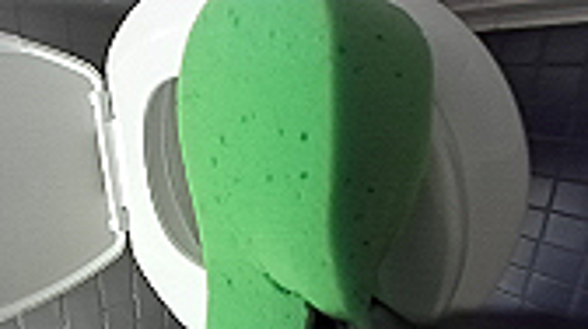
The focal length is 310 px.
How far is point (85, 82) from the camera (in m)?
0.42
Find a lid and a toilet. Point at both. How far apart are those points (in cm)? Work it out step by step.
Lid: at (61, 232), depth ≈ 42.4 cm
Toilet: at (96, 190), depth ≈ 44.3 cm
Offset across the image ≈ 6.9 cm
Depth offset = 44.3 - 42.4 = 1.9 cm
Straight-line distance = sqrt(offset across the image^2 + depth offset^2) = sqrt(6.9^2 + 1.9^2) = 7.2 cm
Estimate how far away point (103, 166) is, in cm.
43.8
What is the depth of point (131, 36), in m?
0.36
